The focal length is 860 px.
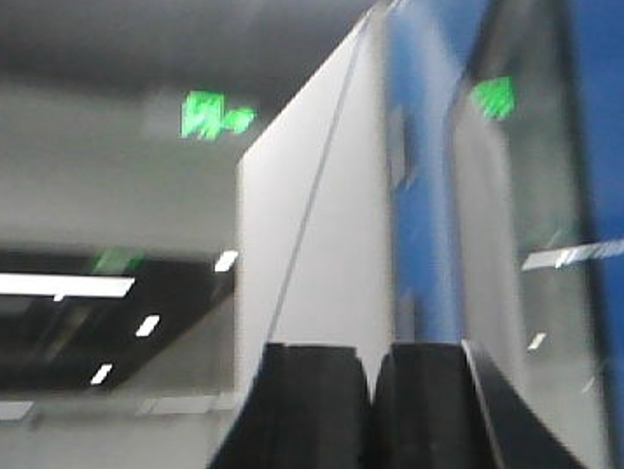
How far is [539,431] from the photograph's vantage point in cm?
9.8

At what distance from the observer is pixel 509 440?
0.310 feet

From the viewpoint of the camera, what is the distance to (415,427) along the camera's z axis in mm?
99

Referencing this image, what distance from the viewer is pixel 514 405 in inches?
4.06

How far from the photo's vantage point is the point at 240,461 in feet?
0.31

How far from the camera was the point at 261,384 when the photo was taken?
0.353 ft

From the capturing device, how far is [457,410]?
0.335 feet

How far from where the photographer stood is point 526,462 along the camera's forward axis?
91 millimetres
